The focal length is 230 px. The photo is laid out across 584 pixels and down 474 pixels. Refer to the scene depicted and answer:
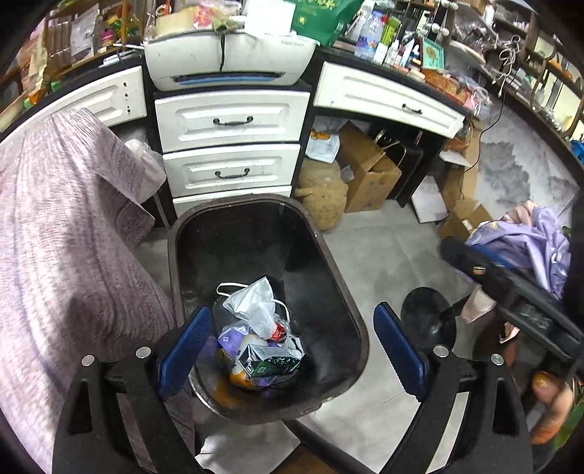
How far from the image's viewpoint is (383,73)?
0.507 meters

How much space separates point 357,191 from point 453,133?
23.86 inches

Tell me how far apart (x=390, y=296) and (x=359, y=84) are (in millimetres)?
840

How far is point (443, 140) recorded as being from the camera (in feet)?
2.909

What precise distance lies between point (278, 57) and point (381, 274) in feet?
3.029

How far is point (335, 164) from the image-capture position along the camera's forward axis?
0.964 meters

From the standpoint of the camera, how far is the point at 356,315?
0.261 m

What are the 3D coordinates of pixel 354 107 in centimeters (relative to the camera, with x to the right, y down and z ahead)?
(19.9, -44.8, 61.1)

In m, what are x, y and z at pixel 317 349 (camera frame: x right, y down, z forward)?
(0.044, 0.192, 0.376)

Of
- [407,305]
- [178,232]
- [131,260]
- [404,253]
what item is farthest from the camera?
[404,253]

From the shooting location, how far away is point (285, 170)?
74.2 cm

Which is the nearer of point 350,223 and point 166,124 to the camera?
point 166,124

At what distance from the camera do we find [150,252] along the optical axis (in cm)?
79.2

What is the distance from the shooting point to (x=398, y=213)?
123.6cm

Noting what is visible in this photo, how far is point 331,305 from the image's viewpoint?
0.995 ft

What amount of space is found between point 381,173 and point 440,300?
2.235 feet

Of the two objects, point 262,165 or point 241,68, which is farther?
point 262,165

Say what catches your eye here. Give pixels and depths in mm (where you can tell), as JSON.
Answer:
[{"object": "dark trash bin", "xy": [337, 279], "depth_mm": 286}, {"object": "printer", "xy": [226, 62], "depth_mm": 368}, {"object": "crumpled white face mask", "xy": [254, 303], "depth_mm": 481}, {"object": "purple wrapper", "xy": [230, 337], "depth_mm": 437}, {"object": "purple-grey knitted cloth", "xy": [62, 233]}]
